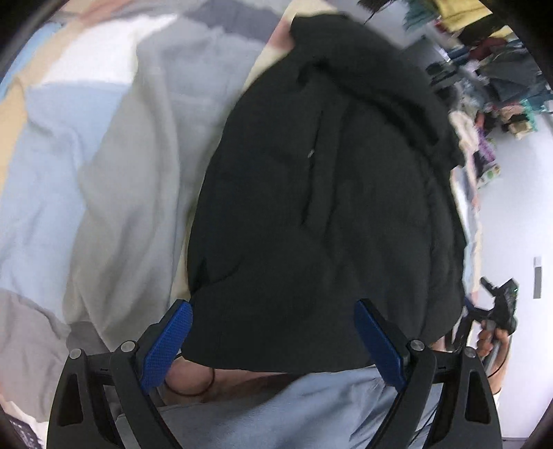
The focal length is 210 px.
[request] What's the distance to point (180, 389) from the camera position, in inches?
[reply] Seen from the camera, point (180, 389) lies at a depth of 5.8 in.
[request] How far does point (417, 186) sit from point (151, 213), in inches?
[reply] Straight-line distance, point (151, 213) to point (417, 186): 13.7 in.
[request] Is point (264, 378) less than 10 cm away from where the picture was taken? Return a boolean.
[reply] false
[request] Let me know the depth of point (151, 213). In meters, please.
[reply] The depth of point (151, 213) is 0.142 m.
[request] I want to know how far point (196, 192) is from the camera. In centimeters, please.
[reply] From the viewpoint of this photo, point (196, 192) is 16.8 cm away.
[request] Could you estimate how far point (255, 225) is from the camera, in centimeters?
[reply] Point (255, 225) appears at a camera distance of 14.9 cm.
